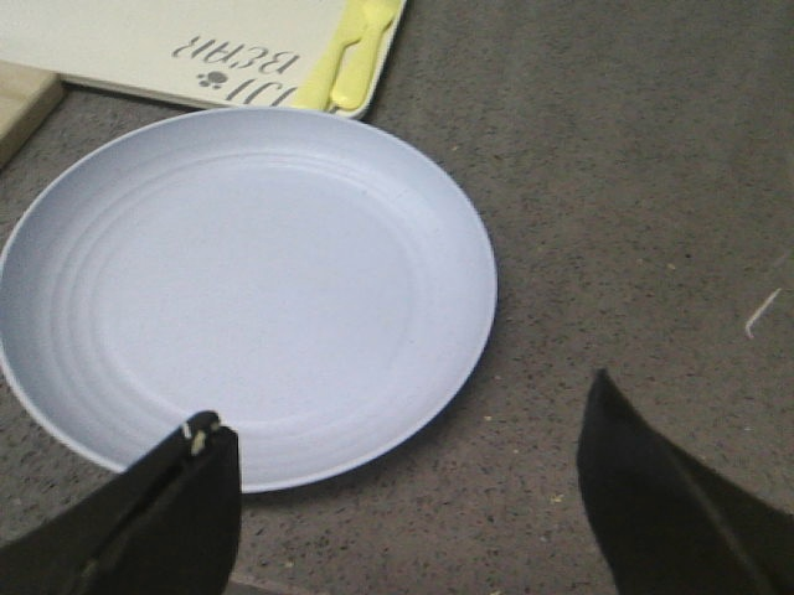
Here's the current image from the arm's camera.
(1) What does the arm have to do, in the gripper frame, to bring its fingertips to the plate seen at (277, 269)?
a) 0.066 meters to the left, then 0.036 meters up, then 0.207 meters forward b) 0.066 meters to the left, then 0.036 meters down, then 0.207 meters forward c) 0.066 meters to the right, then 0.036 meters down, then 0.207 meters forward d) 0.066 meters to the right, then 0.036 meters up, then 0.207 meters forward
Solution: b) 0.066 meters to the left, then 0.036 meters down, then 0.207 meters forward
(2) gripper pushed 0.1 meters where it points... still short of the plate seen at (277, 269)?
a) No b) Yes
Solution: b) Yes
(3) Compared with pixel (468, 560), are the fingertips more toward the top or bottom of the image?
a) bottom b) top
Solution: b) top
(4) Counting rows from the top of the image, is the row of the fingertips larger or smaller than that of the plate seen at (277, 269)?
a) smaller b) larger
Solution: b) larger
